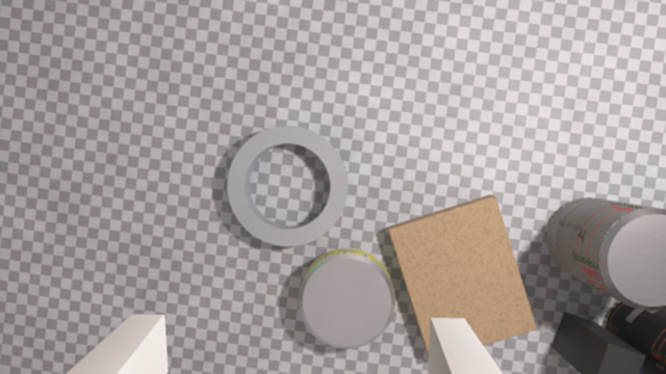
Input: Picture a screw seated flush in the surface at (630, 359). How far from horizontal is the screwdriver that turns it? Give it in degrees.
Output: 90 deg
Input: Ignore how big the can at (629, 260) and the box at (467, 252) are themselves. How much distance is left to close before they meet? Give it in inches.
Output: 1.4in
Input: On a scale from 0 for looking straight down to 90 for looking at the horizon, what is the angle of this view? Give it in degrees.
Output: 4 deg
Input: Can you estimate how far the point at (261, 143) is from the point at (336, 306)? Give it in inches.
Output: 6.2in
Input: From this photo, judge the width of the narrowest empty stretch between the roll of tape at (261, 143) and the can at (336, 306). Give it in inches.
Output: 0.7in
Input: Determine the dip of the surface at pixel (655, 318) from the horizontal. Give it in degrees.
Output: 90 deg
